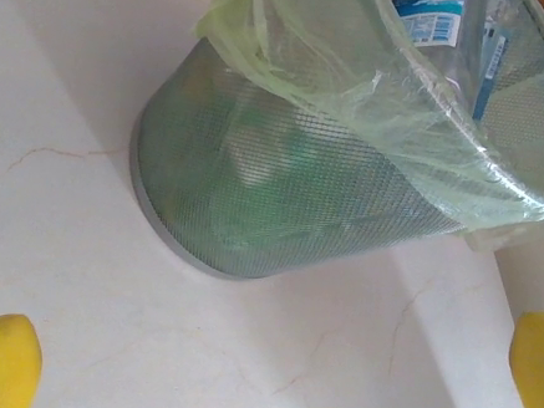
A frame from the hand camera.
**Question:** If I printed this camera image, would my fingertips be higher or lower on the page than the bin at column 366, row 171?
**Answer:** Lower.

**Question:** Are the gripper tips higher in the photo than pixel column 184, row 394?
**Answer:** Yes.

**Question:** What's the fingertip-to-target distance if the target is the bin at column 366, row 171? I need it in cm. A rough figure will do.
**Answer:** 18cm.

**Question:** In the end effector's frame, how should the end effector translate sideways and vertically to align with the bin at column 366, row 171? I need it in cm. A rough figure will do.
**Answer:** Right: 5cm, down: 5cm.

